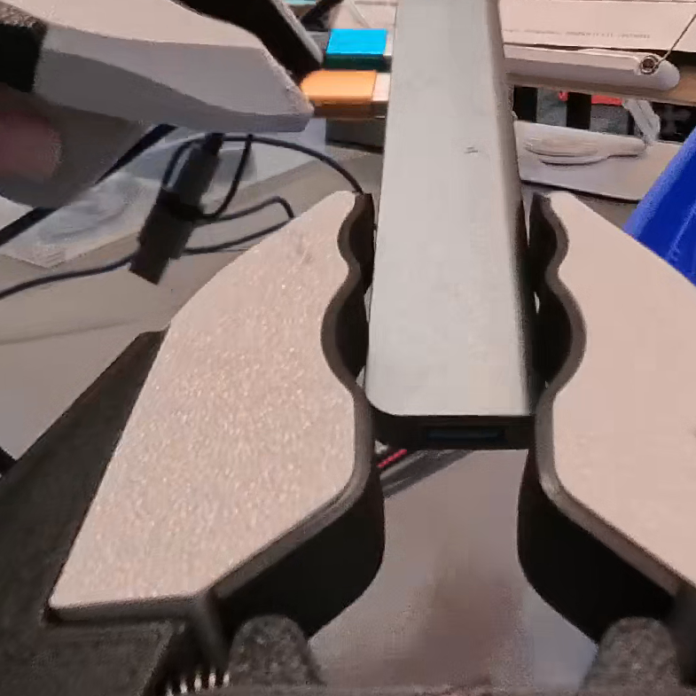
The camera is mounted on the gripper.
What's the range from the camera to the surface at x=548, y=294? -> Around 3.9in.
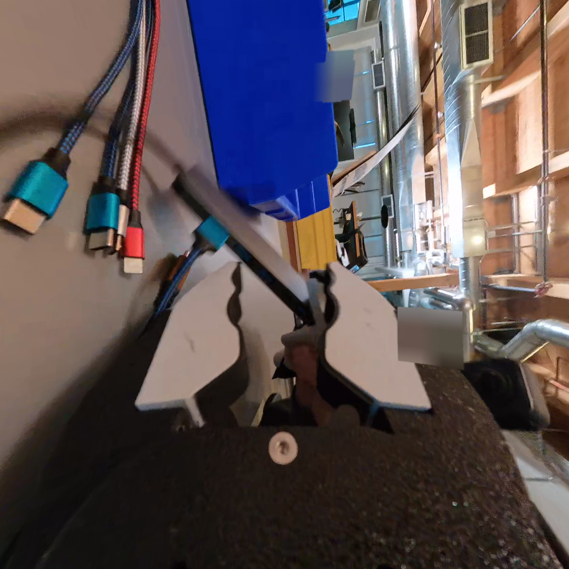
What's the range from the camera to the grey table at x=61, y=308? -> Around 3.1in.
